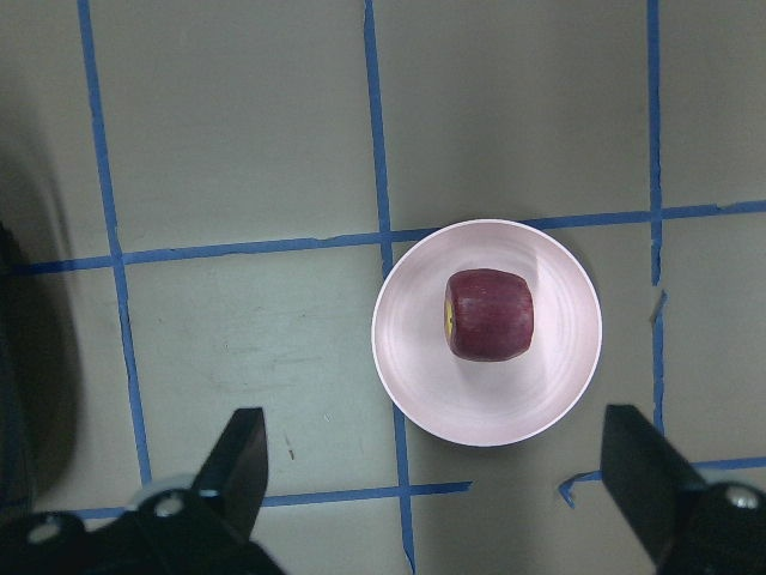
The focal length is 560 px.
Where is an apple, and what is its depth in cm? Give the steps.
Position in the image: (487, 302)
Opposite edges: (488, 268), (488, 361)
Size in the image = 361 - 268 = 93 px
Real size ≈ 7.3 cm
Depth = focal length × real size / size in the image = 560 × 7.3 / 93 = 44.0 cm
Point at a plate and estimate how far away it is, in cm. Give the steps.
Position in the image: (467, 401)
Opposite edges: (372, 332), (601, 332)
Size in the image = 601 - 372 = 229 px
Real size ≈ 19.5 cm
Depth = focal length × real size / size in the image = 560 × 19.5 / 229 = 47.7 cm
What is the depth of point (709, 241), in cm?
49.5
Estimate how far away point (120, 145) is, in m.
0.480
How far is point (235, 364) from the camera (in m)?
0.506
